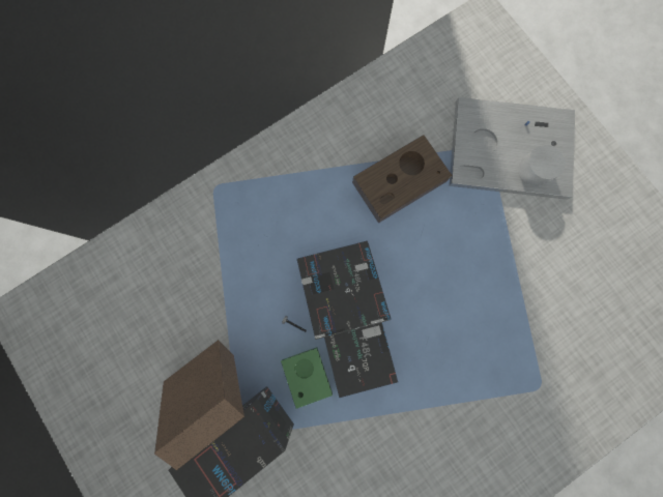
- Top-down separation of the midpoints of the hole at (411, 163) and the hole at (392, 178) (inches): 1.4 inches
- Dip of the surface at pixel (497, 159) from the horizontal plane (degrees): 0°
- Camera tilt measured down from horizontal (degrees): 81°
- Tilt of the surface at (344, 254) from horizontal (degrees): 11°
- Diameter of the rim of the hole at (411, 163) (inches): 1.4 inches
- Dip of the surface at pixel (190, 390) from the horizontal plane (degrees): 58°
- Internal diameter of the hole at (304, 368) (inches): 1.0 inches
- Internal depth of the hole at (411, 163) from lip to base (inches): 0.9 inches
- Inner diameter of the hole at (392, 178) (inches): 0.6 inches
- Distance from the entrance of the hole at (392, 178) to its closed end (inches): 0.6 inches
